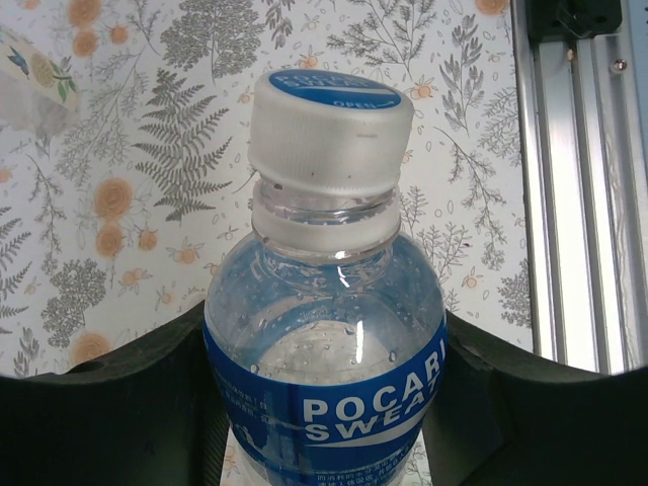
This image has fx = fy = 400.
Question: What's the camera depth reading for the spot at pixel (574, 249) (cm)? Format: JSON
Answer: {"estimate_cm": 31.2}

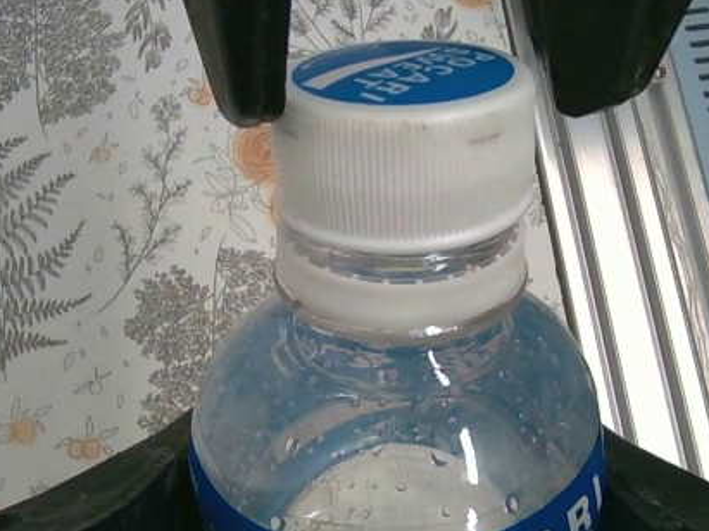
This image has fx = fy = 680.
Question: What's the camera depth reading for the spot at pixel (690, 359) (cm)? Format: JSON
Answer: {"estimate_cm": 34.6}

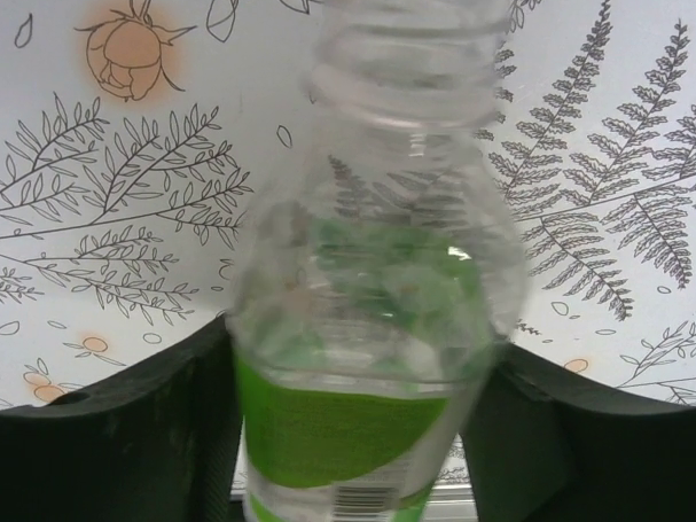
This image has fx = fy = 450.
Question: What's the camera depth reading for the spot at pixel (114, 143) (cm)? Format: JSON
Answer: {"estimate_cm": 11.4}

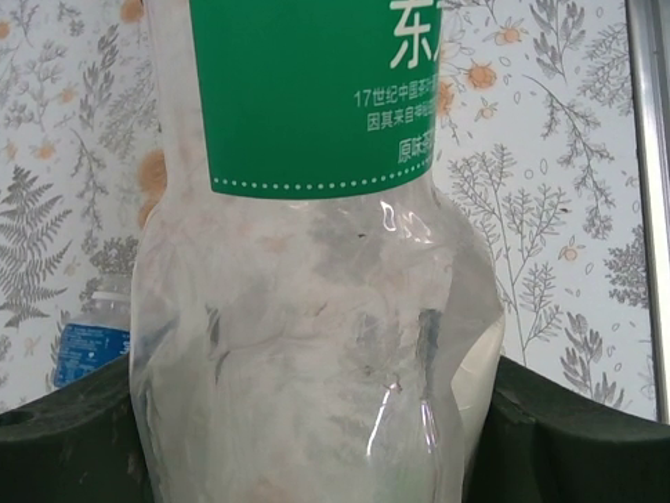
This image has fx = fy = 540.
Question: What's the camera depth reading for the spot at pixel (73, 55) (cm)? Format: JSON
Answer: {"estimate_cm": 52.2}

